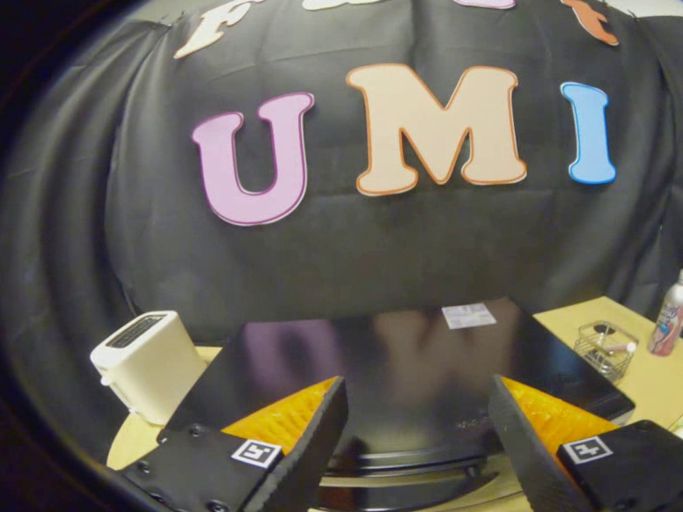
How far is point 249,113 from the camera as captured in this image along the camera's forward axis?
1.765ft

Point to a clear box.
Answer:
(605,348)

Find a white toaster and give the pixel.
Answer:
[144,362]

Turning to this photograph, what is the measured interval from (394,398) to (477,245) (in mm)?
483

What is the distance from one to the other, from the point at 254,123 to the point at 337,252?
1.221ft

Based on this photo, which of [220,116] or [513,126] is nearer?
[513,126]

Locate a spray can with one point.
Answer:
[671, 313]

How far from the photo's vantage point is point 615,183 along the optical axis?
0.47m

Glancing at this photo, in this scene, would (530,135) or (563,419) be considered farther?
(530,135)

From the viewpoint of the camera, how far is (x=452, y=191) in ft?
1.73

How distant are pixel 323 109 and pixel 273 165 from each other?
0.530ft

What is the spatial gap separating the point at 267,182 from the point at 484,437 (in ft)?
1.94

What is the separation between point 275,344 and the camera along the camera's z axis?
280 mm

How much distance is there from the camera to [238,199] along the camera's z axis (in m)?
0.59

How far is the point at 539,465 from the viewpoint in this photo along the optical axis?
49 mm

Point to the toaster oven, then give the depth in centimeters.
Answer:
(400, 362), 21.7 centimeters

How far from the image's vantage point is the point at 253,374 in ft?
0.74

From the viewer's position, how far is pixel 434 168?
1.677 ft

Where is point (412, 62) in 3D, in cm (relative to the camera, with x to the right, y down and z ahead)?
(10.3, -45.1, 44.6)

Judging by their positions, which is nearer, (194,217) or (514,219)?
(514,219)

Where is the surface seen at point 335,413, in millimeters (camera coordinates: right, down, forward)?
(-8, 85, 120)
